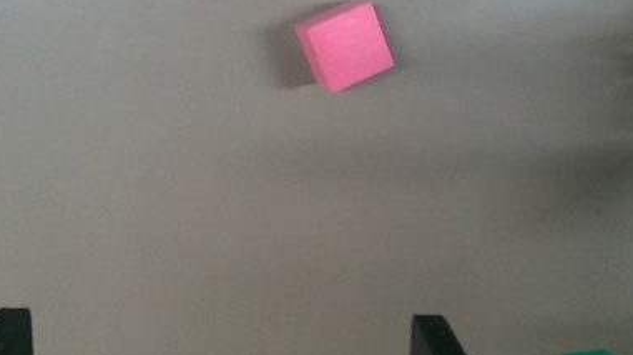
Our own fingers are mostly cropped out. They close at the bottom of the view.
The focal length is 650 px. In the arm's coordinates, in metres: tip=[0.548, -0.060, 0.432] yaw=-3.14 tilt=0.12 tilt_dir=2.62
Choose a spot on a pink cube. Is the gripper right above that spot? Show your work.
Pink cube: pixel (344, 42)
Spot straight below the gripper: (201, 105)
Error right in the image ≈ 0.120 m
Error up in the image ≈ 0.058 m
Image right, in the arm's axes = (cos(yaw), sin(yaw)) = (cos(-3.14), sin(-3.14)) = (-1.000, -0.002)
Image up, in the arm's axes = (-sin(yaw), cos(yaw)) = (0.002, -1.000)
Move = error right × image right + error up × image up = 0.120 × (-1.000, -0.002) + 0.058 × (0.002, -1.000) = (-0.120, -0.058) m
Target = tip + move = (0.548, -0.060) + (-0.120, -0.058) = (0.428, -0.118) m
Distance to move = √((-0.120)² + (-0.058)²) = 0.133 m
Lined up (within 0.02 m)? 0.133 ≥ 0.02, so no
